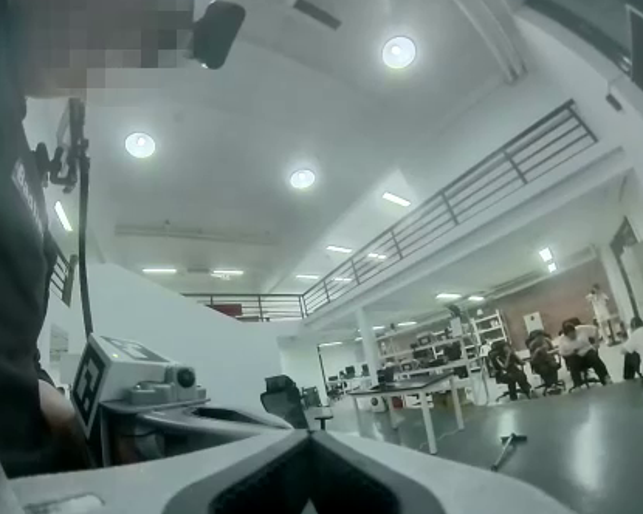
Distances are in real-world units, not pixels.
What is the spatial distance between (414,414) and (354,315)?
8.269 feet

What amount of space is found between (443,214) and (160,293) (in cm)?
489.5

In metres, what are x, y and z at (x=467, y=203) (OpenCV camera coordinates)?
(2.303, -0.929, 3.473)

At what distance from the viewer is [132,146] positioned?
2936 mm

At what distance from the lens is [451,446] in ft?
5.42

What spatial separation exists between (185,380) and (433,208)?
429.3 centimetres

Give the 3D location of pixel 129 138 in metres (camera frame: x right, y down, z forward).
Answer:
(-2.775, -1.911, 2.812)

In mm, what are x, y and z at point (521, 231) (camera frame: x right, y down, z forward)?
(2788, -487, 2784)

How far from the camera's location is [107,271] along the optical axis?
10.009 ft

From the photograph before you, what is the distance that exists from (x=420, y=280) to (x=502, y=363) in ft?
6.93

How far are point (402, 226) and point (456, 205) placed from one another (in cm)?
117.5

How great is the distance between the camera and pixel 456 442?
1.73 metres

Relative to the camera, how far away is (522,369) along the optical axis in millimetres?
2906

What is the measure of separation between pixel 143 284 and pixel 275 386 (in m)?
2.94

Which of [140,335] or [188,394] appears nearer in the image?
[188,394]

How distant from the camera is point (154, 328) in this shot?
302.7 cm

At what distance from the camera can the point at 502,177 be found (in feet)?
9.94

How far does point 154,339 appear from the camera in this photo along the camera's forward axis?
2930mm

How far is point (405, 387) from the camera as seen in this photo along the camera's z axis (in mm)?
2063
